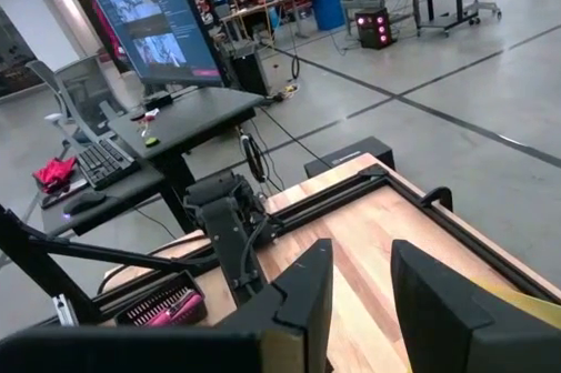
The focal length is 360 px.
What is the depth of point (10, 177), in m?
3.931
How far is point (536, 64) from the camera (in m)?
3.339
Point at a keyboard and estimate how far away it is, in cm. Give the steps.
Position in the image: (107, 164)
Opposite edges: (85, 175), (123, 151)
Size in the image = √((123 − 85)² + (175 − 151)²) = 45 px
Real size ≈ 14.7 cm
Depth = focal length × real size ÷ size in the image = 360 × 14.7 ÷ 45 = 117.6 cm
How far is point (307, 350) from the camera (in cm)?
6.3
